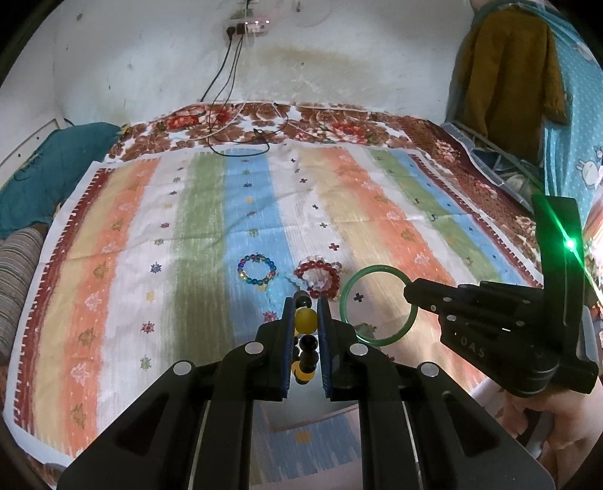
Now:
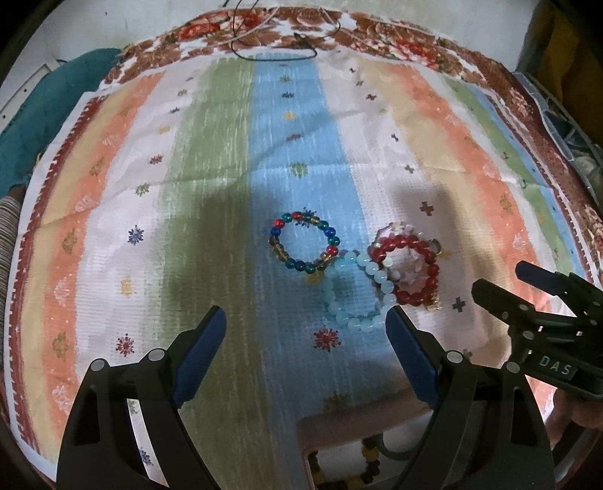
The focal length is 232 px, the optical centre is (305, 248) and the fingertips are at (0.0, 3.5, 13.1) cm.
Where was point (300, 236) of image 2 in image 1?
[254, 267]
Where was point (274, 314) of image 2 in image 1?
[240, 307]
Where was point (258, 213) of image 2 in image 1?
[230, 256]
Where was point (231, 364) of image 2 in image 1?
[216, 333]
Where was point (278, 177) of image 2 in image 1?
[242, 237]
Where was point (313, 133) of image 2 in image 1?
[262, 210]
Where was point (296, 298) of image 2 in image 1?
[252, 298]
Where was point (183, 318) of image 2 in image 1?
[189, 310]
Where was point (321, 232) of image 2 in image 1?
[266, 264]
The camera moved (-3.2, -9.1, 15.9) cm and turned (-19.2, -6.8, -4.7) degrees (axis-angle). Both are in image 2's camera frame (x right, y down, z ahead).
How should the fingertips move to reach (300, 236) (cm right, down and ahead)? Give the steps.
In image 1: (254, 267)
Lens distortion: small
With the camera's turn undone = (254, 267) rotated by (19.2, 6.8, 4.7) degrees = (283, 185)
Shift in y = 185 - 236 = -51 px
Pixels from centre = 185 - 248 = -63 px
Depth = (focal length × move down - pixels from centre × move ahead) / shift = (232 × (-9.1) - (-63) × 15.9) / (-51) = (-2111.2 - (-1001.7)) / (-51) = -1109.5 / (-51) = 21.8 cm
Right of the camera = (x - centre x) × depth / focal length = (300 - 305) × 21.8 / 232 = -0.5 cm
Down from the camera = (y - centre y) × depth / focal length = (236 - 248) × 21.8 / 232 = -1.1 cm
Offset = (right, down, depth) - fingertips = (-0.5, -1.1, 21.8) - (0.0, 3.5, 13.1) = (-0.5, -4.6, 8.7) cm
Would the fingertips close on that exact spot? no
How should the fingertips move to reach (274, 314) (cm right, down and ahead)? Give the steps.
In image 1: (240, 307)
Lens distortion: small
With the camera's turn undone = (240, 307) rotated by (19.2, 6.8, 4.7) degrees = (269, 223)
Shift in y = 223 - 314 = -91 px
Pixels from centre = 223 - 248 = -25 px
Depth = (focal length × move down - pixels from centre × move ahead) / shift = (232 × (-9.1) - (-25) × 15.9) / (-91) = (-2111.2 - (-397.5)) / (-91) = -1713.7 / (-91) = 18.8 cm
Right of the camera ≈ -2.6 cm
Down from the camera ≈ 5.5 cm
Offset = (right, down, depth) - fingertips = (-2.6, 5.5, 18.8) - (0.0, 3.5, 13.1) = (-2.6, 2.0, 5.7) cm
Would the fingertips close on that exact spot? no
